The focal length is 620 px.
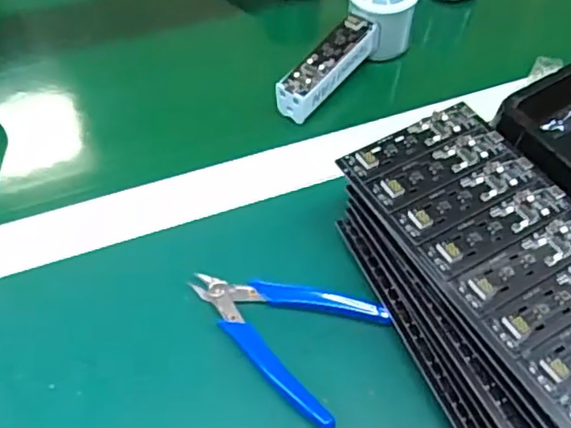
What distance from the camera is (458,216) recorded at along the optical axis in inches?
13.58

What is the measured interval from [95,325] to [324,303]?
0.14 metres

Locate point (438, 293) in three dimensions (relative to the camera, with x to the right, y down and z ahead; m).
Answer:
(0.081, 0.042, 0.329)

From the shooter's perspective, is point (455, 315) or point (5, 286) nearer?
point (455, 315)

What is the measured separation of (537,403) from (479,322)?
0.04 metres

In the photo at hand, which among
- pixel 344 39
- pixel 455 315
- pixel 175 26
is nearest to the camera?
pixel 455 315

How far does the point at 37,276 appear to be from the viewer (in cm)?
39.2

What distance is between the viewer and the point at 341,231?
1.311ft

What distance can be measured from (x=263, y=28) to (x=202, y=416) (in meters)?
0.43

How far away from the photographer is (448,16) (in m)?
0.59

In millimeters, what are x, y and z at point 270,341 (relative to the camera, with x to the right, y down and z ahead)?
(-9, 75, 362)

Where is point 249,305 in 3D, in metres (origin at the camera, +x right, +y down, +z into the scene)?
(-0.022, 0.056, 0.376)

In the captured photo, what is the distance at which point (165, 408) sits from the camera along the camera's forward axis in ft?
1.12

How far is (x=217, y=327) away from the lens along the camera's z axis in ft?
1.20

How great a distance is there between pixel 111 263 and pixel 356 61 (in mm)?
251

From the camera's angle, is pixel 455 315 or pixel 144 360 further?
pixel 144 360

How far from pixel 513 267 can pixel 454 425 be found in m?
0.09

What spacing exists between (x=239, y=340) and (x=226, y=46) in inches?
15.55

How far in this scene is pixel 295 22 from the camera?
63.1cm

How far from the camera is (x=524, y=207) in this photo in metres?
0.35

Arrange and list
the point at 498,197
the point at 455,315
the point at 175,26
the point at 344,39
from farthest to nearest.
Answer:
the point at 175,26 > the point at 344,39 > the point at 498,197 > the point at 455,315

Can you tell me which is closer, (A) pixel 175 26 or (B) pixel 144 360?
(B) pixel 144 360

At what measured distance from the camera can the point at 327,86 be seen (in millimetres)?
474
